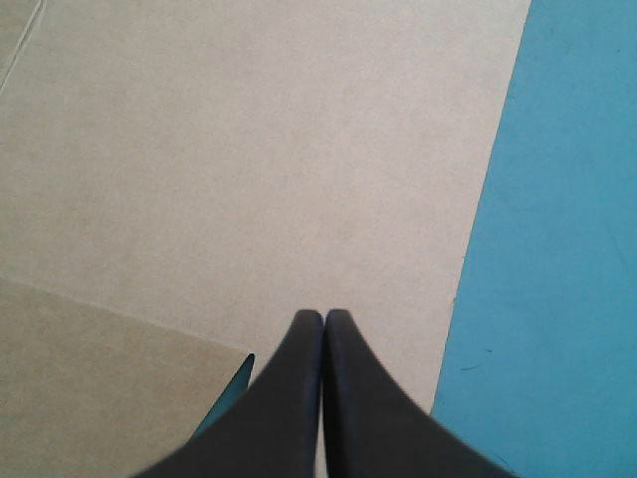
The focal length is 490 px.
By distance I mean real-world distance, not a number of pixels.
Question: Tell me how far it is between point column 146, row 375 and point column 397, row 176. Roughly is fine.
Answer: 18 cm

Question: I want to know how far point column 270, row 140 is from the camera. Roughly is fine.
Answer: 29 cm

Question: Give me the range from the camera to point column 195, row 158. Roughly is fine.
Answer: 29 cm

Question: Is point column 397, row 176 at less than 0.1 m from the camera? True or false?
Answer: false

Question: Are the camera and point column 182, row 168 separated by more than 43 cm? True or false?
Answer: false

